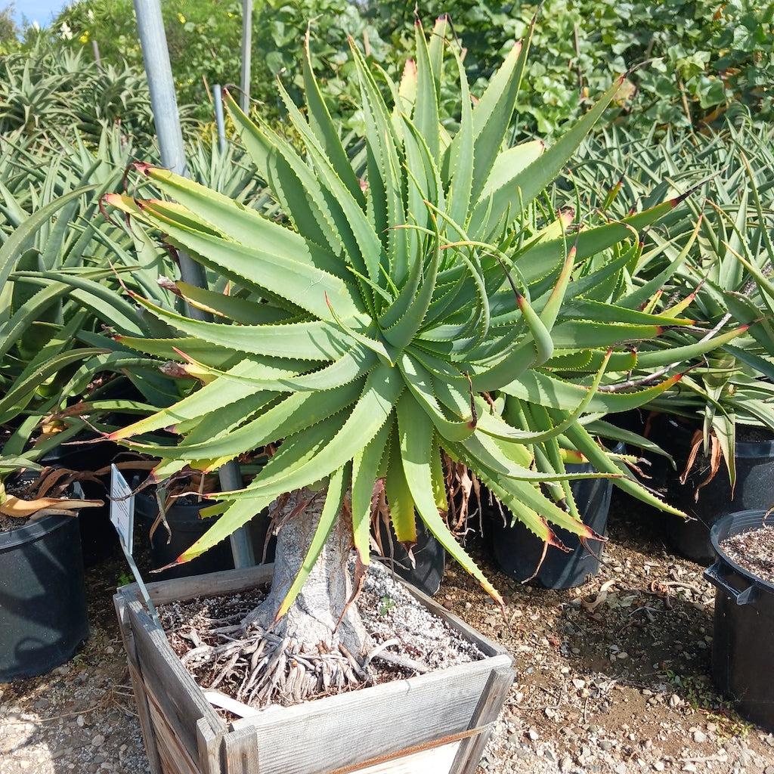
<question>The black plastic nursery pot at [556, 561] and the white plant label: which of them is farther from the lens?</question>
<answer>The black plastic nursery pot</answer>
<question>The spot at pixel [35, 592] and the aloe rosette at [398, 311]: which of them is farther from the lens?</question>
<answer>The spot at pixel [35, 592]</answer>
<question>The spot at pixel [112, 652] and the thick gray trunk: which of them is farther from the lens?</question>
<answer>The spot at pixel [112, 652]</answer>
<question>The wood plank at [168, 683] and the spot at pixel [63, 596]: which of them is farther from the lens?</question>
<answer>The spot at pixel [63, 596]</answer>
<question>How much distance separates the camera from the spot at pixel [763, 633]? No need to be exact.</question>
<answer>2.1 m</answer>
